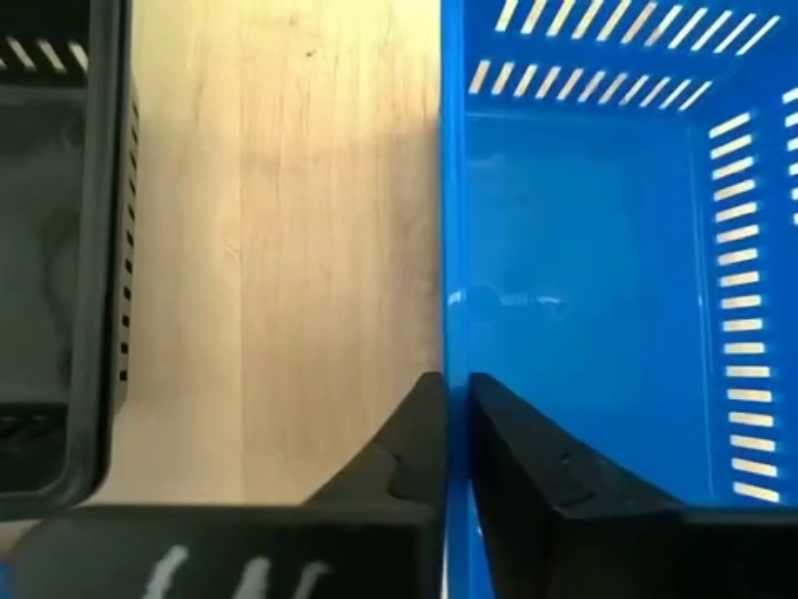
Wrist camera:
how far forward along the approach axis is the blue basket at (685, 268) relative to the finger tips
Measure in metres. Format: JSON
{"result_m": 0.061}
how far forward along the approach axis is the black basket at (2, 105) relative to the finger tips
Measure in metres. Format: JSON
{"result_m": 0.051}
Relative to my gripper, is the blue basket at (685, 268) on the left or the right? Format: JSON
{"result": "right"}
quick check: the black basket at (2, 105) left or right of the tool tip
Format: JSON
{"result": "left"}
